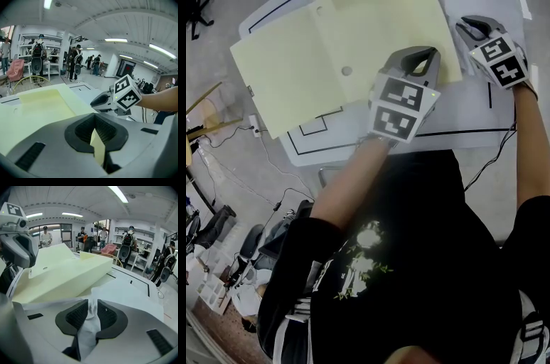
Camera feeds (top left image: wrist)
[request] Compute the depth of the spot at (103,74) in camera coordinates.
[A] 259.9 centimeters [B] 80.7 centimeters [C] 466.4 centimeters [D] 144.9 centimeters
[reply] C
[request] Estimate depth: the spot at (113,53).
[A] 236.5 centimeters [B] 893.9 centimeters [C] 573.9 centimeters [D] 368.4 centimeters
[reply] D
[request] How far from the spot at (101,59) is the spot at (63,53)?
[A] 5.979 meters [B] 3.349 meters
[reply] B
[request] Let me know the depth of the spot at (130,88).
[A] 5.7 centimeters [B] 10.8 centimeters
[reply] B
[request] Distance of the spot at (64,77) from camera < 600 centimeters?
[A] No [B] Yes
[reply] B
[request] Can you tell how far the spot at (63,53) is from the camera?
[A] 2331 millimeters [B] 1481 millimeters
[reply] A
